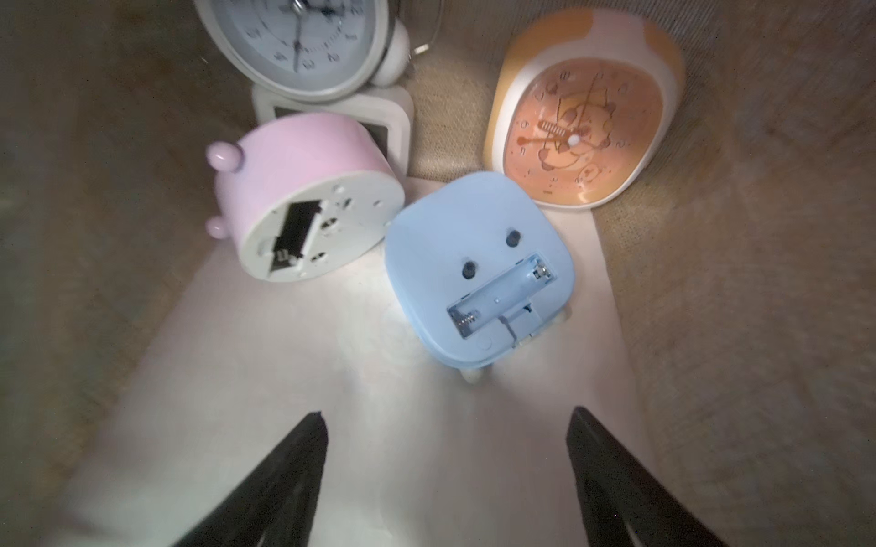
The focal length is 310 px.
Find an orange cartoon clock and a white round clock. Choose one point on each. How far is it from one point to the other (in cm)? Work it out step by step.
Orange cartoon clock: pixel (591, 76), depth: about 15.3 cm
White round clock: pixel (308, 48), depth: about 14.1 cm
Gap across the image: about 13.7 cm
Depth gap = 15.3 - 14.1 = 1.2 cm
Distance = sqrt(gap across the image^2 + depth gap^2) = sqrt(13.7^2 + 1.2^2) = 13.8 cm
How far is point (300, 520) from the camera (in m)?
0.082
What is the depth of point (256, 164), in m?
0.126
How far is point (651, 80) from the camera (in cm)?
15.0
